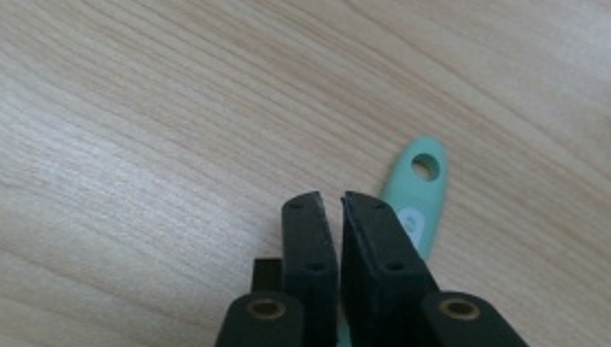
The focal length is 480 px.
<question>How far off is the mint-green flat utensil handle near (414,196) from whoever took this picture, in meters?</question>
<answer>0.111 meters</answer>
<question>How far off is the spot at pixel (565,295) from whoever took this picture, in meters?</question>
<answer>0.124 meters</answer>
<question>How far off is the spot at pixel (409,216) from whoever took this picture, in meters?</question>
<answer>0.106 meters</answer>
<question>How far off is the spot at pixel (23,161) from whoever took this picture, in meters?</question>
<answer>0.109 meters</answer>
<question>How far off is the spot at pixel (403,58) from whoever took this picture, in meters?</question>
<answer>0.136 meters</answer>
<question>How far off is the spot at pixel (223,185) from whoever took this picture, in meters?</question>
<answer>0.116 meters</answer>
